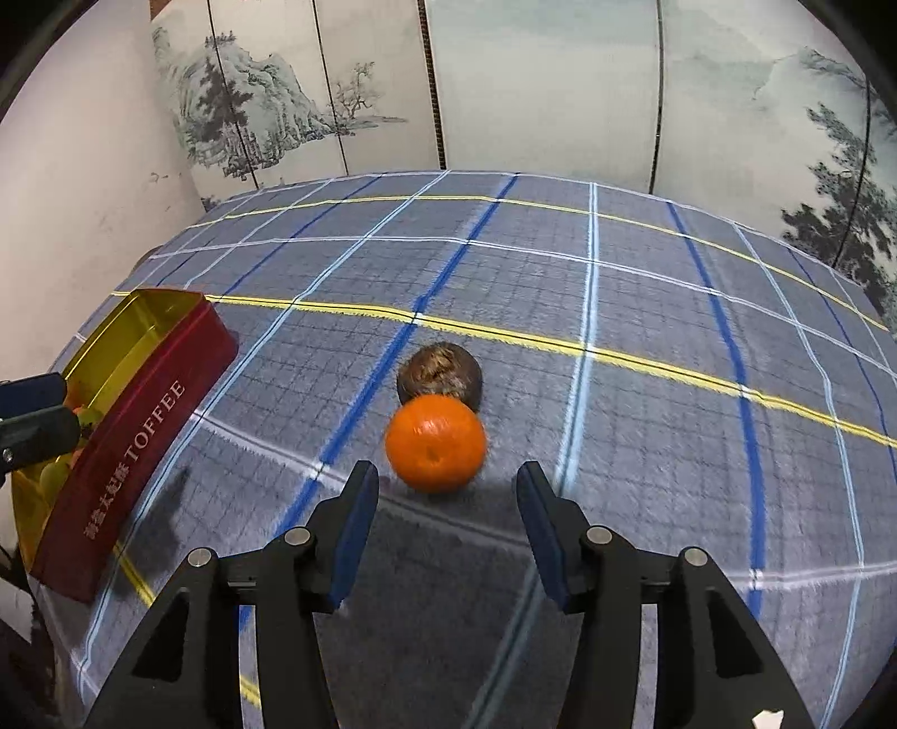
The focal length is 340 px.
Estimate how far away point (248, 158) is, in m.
1.04
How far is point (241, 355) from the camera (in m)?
0.21
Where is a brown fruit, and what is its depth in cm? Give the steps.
Position in the image: (443, 368)
Edges: (399, 370), (482, 378)
Apparent size = √((482 − 399)² + (378 − 370)²) = 83 px
Physical size ≈ 3.8 cm
Distance from the camera = focal length × physical size / apparent size = 340 × 3.8 / 83 = 15.6 cm
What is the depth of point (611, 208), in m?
0.31
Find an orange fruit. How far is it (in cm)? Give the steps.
Position in the image: (434, 436)
Edges: (400, 408), (471, 479)
Apparent size = √((471 − 400)² + (479 − 408)²) = 100 px
Physical size ≈ 3.7 cm
Distance from the camera = focal length × physical size / apparent size = 340 × 3.7 / 100 = 12.6 cm
